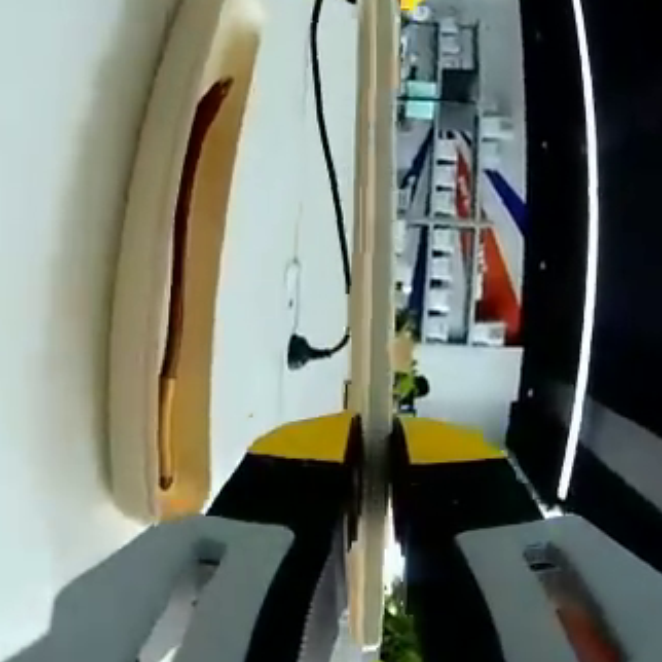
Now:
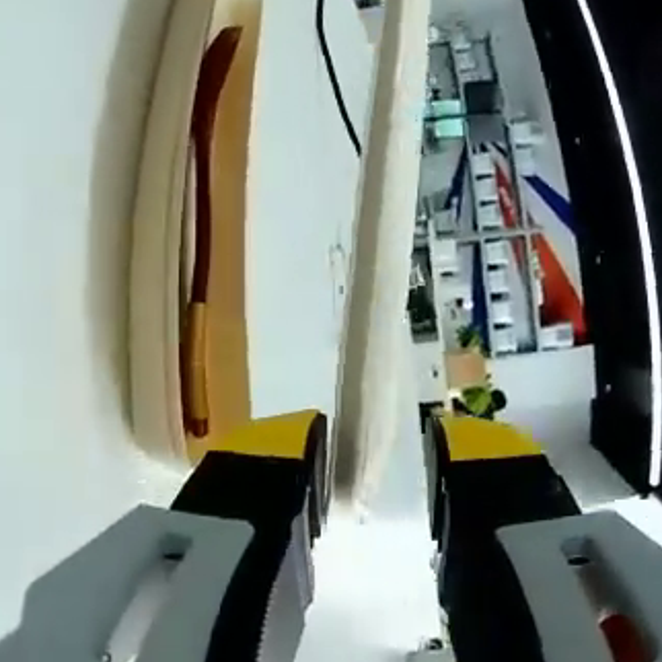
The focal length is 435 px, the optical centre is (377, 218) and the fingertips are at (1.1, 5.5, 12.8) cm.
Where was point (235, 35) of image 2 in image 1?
[227, 90]
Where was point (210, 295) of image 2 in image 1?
[180, 360]
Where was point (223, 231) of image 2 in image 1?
[196, 296]
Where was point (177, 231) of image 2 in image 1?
[160, 290]
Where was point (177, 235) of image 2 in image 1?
[160, 294]
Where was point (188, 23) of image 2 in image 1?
[183, 54]
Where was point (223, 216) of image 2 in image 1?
[197, 281]
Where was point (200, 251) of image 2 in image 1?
[173, 312]
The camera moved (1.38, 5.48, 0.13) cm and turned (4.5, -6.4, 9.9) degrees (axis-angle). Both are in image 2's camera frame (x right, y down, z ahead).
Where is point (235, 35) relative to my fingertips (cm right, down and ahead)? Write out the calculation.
Match in image 1: (227, 90)
Lens distortion: too large to triangulate
Depth by eye ≈ 18.9 cm
Right of the camera ≈ -6.9 cm
Down from the camera ≈ -8.8 cm
Offset = (right, down, depth) - fingertips = (-6.9, -8.8, 18.9) - (1.1, 5.5, 12.8) = (-8.0, -14.3, 6.1) cm
If I closed now, would that point be between the fingertips? no
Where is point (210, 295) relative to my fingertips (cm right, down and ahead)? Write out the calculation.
Match in image 1: (180, 360)
Lens distortion: too large to triangulate
Depth by eye ≈ 16.6 cm
Right of the camera ≈ -6.8 cm
Down from the camera ≈ 3.1 cm
Offset = (right, down, depth) - fingertips = (-6.8, 3.1, 16.6) - (1.1, 5.5, 12.8) = (-7.9, -2.4, 3.8) cm
If I closed now, would that point be between the fingertips? no
